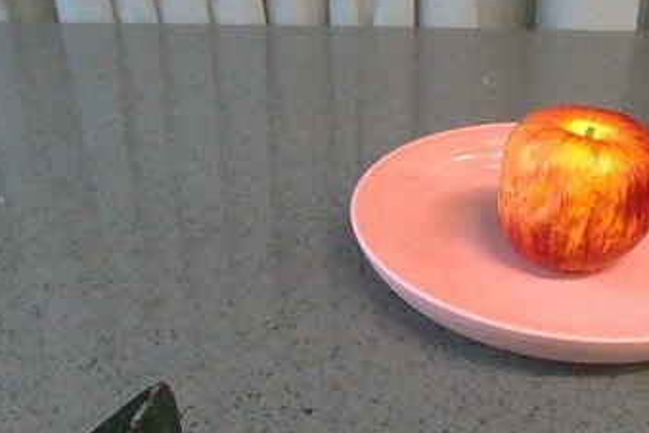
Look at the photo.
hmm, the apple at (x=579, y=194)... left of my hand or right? right
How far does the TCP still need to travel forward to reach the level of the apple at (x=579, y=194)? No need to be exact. 19 centimeters
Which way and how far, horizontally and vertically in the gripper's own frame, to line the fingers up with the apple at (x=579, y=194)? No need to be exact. right 5 centimeters, down 7 centimeters
